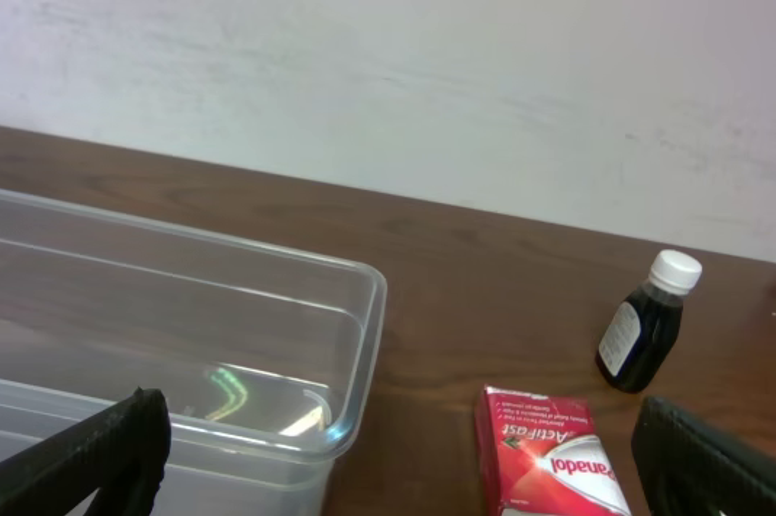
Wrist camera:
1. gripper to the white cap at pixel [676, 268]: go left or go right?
Right, judging by the image.
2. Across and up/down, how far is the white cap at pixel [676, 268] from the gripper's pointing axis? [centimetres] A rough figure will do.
Go 19 cm right and 7 cm down.
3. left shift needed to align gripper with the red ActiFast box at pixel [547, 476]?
no
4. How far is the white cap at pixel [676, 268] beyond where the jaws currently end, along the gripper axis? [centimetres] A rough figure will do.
Approximately 22 cm.
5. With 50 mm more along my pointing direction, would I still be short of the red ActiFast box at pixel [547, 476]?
yes
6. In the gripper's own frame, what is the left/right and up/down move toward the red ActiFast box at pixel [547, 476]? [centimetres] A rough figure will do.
You'd move 8 cm right and 14 cm down.
